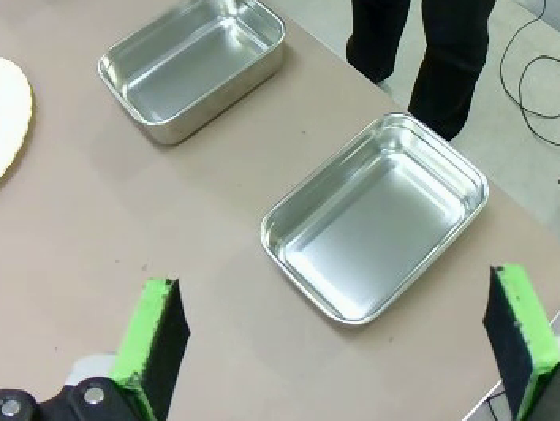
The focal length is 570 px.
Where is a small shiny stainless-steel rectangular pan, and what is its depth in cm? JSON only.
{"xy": [176, 72], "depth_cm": 63.6}
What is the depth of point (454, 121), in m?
1.463
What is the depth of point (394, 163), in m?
0.558
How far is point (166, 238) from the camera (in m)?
0.532
